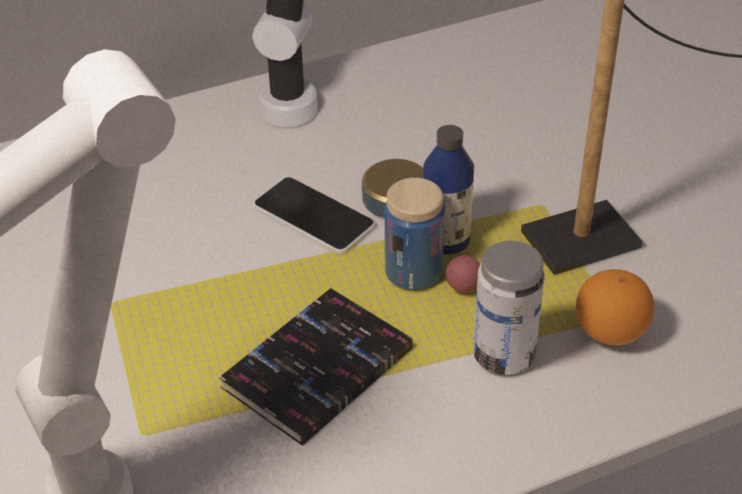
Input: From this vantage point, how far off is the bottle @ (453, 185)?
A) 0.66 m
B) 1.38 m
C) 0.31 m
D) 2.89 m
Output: B
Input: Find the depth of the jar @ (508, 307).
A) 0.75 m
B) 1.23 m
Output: B
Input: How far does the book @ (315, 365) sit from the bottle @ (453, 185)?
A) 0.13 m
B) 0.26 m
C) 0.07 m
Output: B
